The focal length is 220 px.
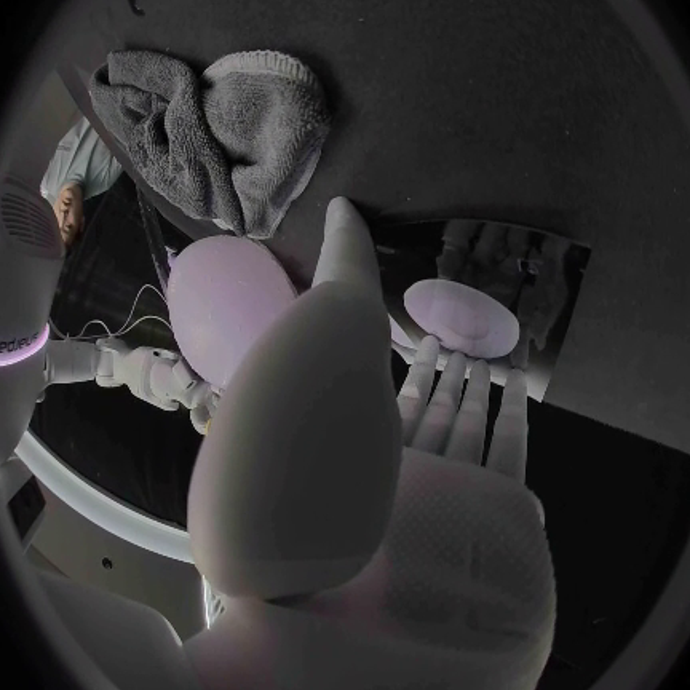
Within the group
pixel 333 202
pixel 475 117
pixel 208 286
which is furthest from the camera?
pixel 208 286

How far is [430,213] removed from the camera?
9.1 cm

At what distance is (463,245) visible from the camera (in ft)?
0.301

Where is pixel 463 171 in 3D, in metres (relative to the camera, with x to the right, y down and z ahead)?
(0.045, -0.053, 0.064)

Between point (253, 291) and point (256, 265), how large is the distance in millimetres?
25

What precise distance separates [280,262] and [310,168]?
0.549 ft

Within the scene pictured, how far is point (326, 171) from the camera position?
103 millimetres

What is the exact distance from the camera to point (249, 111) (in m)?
0.064

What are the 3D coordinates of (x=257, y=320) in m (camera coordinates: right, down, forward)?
(-0.103, -0.023, 0.243)

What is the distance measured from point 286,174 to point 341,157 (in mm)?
28

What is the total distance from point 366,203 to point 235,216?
8.0 centimetres

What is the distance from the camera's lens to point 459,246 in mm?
95

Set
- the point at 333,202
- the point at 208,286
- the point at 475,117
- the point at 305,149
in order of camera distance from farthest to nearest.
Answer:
the point at 208,286, the point at 333,202, the point at 305,149, the point at 475,117

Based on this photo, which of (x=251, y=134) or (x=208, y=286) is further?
(x=208, y=286)

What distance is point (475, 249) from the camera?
0.090 meters

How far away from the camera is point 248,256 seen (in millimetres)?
236

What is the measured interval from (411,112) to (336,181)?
5.7 centimetres

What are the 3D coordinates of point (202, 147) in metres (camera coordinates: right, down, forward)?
(-0.071, -0.076, 0.076)

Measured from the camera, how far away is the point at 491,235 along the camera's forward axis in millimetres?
78

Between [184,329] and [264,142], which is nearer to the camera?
[264,142]

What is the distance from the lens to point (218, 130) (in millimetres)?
72

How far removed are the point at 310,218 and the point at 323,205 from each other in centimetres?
2.2

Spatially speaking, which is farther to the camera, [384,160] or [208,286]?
[208,286]
